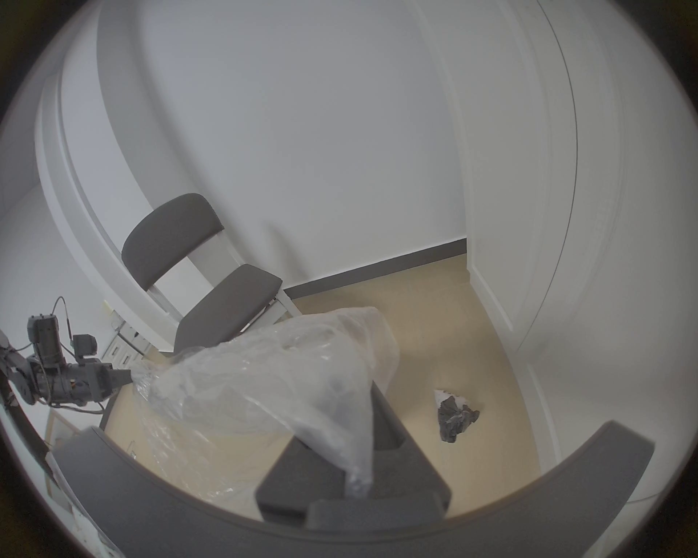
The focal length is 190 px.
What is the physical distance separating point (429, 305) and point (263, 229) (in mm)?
846

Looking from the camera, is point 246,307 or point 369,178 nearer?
point 246,307

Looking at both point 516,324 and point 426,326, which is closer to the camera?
point 516,324

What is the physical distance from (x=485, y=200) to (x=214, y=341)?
749 mm

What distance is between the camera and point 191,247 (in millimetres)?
550

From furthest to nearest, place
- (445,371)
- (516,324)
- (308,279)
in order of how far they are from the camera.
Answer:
(308,279) > (445,371) > (516,324)

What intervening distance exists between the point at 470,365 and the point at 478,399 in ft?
0.37

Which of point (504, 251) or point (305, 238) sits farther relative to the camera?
point (305, 238)

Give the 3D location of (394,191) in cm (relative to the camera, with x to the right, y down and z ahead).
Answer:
(18.8, -36.6, 72.0)

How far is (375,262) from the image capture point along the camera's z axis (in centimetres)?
95.5

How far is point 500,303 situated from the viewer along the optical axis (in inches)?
18.05

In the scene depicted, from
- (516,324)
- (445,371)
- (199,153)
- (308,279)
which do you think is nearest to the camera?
(516,324)

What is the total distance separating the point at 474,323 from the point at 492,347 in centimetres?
11.1

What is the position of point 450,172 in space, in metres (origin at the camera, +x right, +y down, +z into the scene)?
(0.411, -0.439, 0.642)

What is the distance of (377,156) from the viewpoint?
0.64 m

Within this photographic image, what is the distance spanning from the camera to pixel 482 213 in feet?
1.42

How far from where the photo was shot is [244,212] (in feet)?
2.63

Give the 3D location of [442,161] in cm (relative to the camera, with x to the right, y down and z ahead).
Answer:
(36.8, -46.8, 62.0)

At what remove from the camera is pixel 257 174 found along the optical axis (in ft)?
2.27

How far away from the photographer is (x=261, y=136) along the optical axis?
58.6 centimetres

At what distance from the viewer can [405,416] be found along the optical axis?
47.8cm

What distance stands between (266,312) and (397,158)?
70.3 centimetres

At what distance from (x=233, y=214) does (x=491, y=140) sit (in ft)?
3.34
